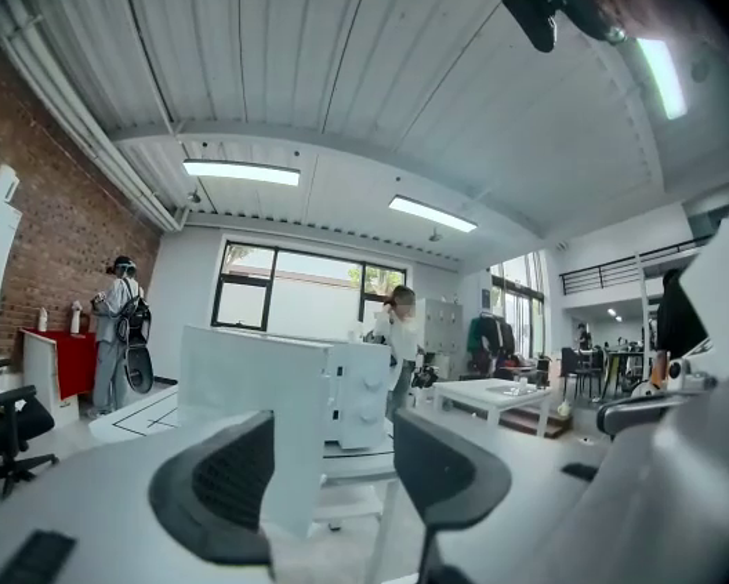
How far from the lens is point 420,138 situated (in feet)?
5.816

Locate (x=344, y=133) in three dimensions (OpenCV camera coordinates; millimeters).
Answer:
(-149, -1508, 1743)

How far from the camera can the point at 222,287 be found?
3.045 m

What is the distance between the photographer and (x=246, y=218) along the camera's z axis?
3083 millimetres

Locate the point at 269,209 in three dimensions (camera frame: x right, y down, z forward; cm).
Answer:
(-142.0, -131.1, 293.0)

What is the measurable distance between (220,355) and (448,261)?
4755 mm

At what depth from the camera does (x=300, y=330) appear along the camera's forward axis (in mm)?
3423

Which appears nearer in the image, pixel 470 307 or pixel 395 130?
pixel 395 130

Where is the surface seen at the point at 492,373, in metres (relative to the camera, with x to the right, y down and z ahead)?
(2.705, 1.627, 3.879)

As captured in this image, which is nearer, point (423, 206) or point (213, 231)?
point (423, 206)

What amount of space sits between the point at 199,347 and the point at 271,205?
3103 millimetres

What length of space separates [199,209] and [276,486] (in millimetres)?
3931

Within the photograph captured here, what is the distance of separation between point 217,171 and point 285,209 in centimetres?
135.4

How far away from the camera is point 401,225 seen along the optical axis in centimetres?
339.5

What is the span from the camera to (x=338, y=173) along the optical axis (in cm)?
228.9

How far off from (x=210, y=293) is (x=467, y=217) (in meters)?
4.132

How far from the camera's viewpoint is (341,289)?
384.1cm

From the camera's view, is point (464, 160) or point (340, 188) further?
point (340, 188)

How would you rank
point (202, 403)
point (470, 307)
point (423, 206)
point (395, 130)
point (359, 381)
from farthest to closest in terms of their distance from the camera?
1. point (470, 307)
2. point (423, 206)
3. point (395, 130)
4. point (359, 381)
5. point (202, 403)

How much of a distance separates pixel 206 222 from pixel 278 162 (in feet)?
6.020

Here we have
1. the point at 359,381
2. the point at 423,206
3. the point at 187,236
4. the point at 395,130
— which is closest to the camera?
the point at 359,381

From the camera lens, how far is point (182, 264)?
267.4 centimetres

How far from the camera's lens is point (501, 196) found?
239.6cm
